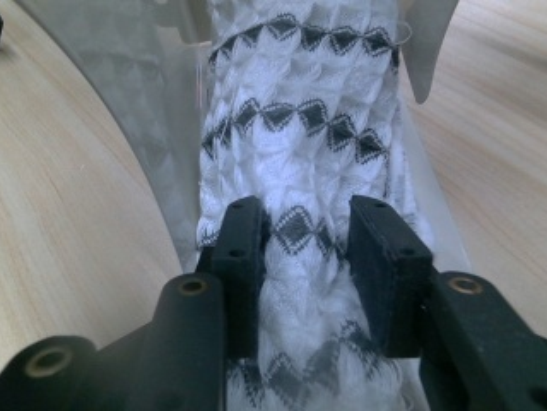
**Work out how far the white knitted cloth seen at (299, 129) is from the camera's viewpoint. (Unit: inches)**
3.9 inches

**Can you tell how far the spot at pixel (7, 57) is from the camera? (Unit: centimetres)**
19.5 centimetres

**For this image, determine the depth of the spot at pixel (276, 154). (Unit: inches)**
3.8 inches

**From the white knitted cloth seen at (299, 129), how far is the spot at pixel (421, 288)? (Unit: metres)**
0.050 metres

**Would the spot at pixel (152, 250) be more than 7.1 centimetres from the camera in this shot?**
yep

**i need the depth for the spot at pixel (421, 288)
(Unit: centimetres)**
7.1 centimetres

